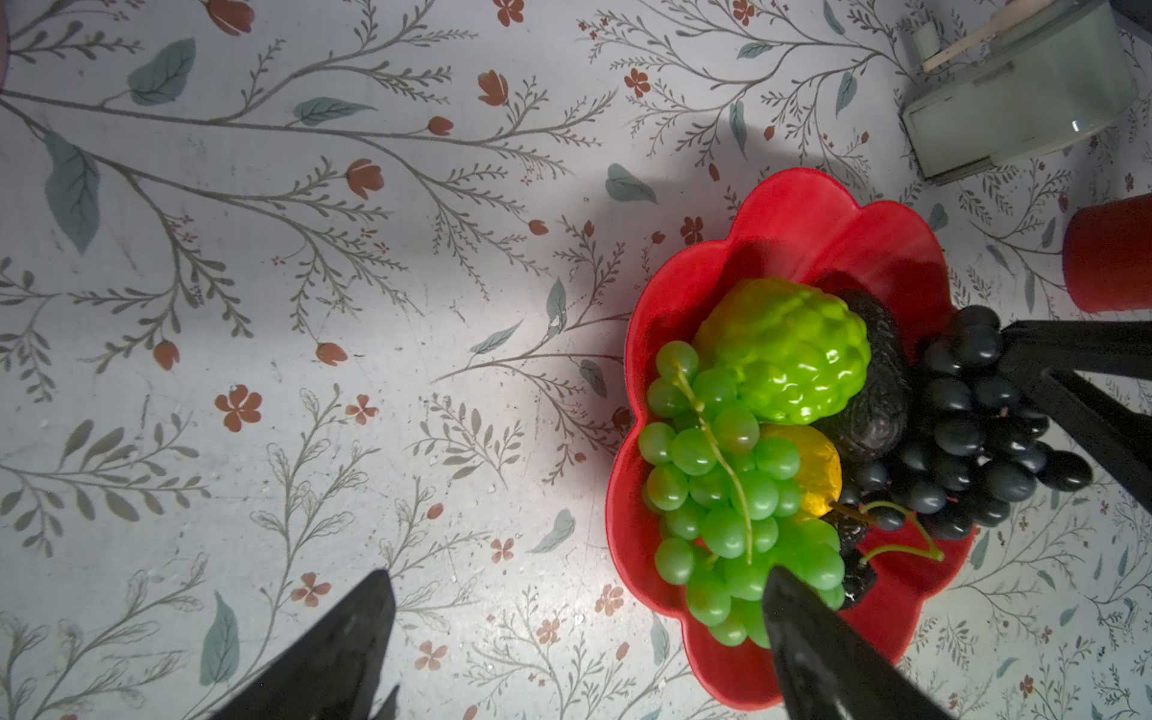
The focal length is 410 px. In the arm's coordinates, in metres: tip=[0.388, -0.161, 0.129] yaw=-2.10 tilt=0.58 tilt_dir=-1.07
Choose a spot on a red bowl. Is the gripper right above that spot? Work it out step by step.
Red bowl: pixel (806, 236)
Spot straight below the gripper: (498, 475)
Gap right in the image ~ 0.163 m
Gap up in the image ~ 0.117 m
Image right, in the arm's axes = (cos(yaw), sin(yaw)) = (cos(-2.10), sin(-2.10)) = (-0.505, -0.863)
Image up, in the arm's axes = (-sin(yaw), cos(yaw)) = (0.863, -0.505)
Move = gap right * image right + gap up * image up = 0.163 * (-0.505, -0.863) + 0.117 * (0.863, -0.505) = (0.019, -0.200) m
Goal = tip + move = (0.388, -0.161) + (0.019, -0.200) = (0.407, -0.361) m
Length of the move = sqrt(0.019**2 + (-0.200)**2) = 0.201 m
Lined up (within 0.02 m)? 0.201 >= 0.02, so no
